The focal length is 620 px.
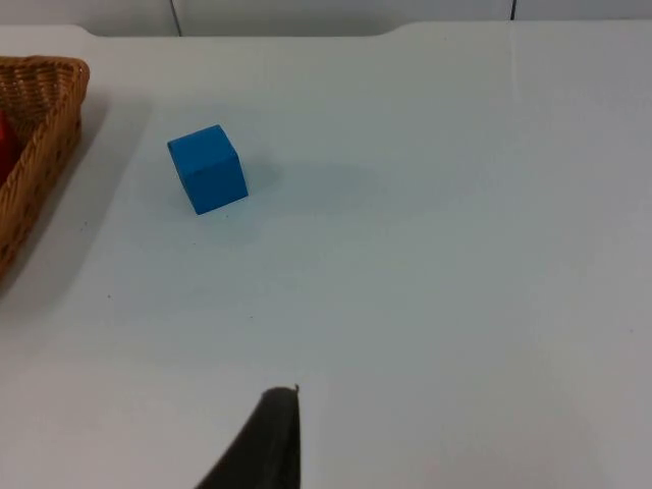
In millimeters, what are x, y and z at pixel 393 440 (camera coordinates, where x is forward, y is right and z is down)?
(406, 45, 117)

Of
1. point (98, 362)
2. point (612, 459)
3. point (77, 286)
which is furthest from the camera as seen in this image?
point (77, 286)

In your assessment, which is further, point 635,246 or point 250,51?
point 250,51

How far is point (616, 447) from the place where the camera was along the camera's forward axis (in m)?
0.391

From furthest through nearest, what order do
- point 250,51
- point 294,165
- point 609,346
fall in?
1. point 250,51
2. point 294,165
3. point 609,346

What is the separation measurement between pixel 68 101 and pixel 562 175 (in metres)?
0.448

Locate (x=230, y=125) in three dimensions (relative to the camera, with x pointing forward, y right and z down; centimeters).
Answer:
(63.1, -9.6, -13.8)

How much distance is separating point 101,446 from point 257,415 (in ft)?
1.182

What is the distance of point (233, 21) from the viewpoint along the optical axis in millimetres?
758

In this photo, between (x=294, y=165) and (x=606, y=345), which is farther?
(x=294, y=165)

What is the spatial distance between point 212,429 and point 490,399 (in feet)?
0.619

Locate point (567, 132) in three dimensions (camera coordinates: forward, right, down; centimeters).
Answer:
(58.3, 22.6, -12.0)

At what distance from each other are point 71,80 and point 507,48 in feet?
1.471

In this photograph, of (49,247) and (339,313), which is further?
(49,247)

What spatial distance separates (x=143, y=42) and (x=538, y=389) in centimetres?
59.7

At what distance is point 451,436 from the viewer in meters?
0.405

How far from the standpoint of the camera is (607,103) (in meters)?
0.605

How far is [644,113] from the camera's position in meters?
0.591

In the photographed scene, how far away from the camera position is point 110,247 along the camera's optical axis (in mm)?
538

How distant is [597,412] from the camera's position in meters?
0.407

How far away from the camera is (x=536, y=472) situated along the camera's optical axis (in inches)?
15.19

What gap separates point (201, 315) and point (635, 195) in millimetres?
372

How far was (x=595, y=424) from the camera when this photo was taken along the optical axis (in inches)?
15.83
